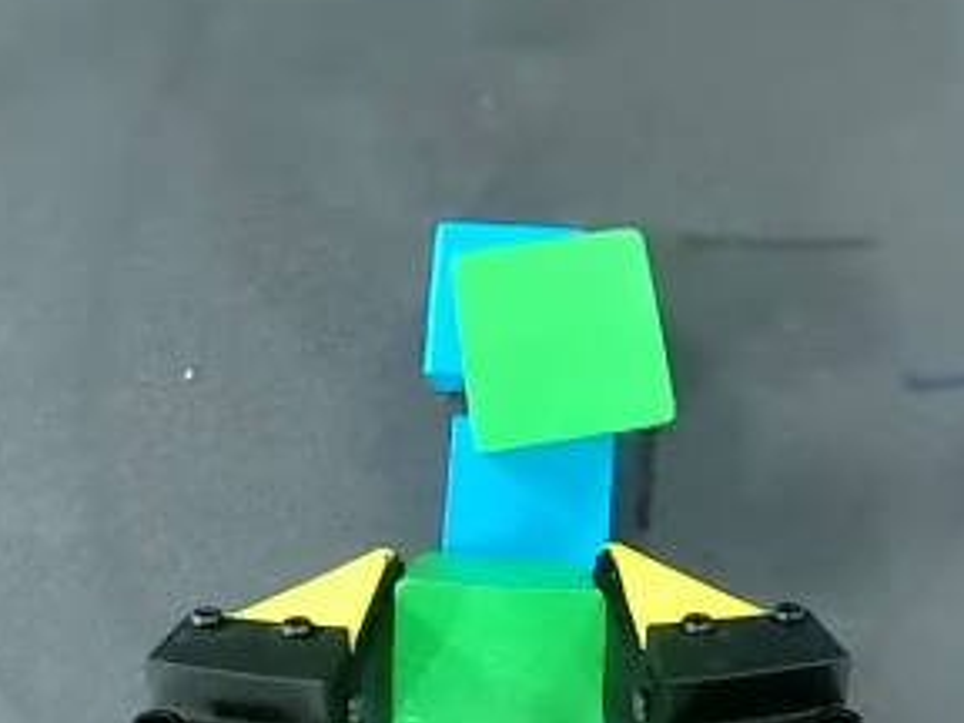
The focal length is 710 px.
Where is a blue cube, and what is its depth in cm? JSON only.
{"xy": [537, 500], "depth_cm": 12.6}
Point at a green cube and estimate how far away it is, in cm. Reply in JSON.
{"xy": [557, 316], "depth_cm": 10.3}
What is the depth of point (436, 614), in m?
0.090
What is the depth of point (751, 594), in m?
0.147
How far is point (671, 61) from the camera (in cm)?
18.0
